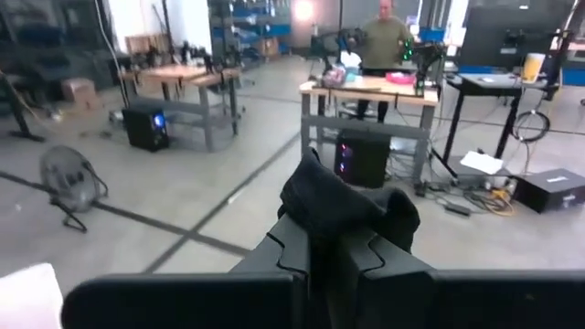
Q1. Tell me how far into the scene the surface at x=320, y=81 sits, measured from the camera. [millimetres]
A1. It's roughly 2766 millimetres from the lens.

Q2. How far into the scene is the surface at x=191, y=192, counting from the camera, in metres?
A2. It's 2.733 metres away.

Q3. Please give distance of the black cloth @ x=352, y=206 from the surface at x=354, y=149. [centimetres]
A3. They're about 258.4 centimetres apart.

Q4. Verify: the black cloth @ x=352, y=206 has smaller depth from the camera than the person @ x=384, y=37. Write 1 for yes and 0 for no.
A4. 1

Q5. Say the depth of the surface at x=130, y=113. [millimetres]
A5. The surface at x=130, y=113 sits about 3337 millimetres away.

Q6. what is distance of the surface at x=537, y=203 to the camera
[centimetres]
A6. That's 228.9 centimetres.

